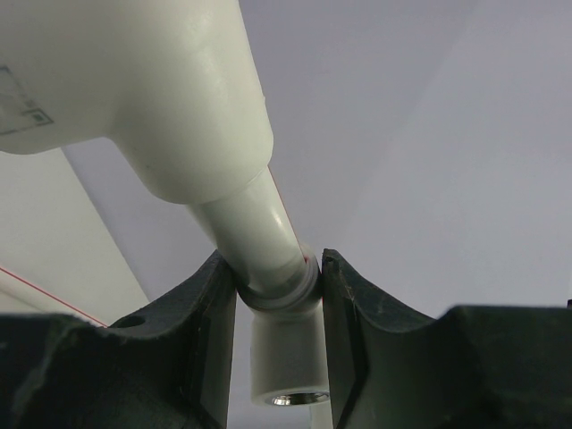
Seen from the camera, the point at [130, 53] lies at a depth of 62 millimetres.
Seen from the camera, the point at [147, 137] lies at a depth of 75 millimetres.
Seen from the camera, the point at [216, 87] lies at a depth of 71 millimetres.
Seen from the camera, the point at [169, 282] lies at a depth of 751 millimetres.
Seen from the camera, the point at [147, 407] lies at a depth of 57 millimetres.
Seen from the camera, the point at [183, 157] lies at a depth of 78 millimetres.
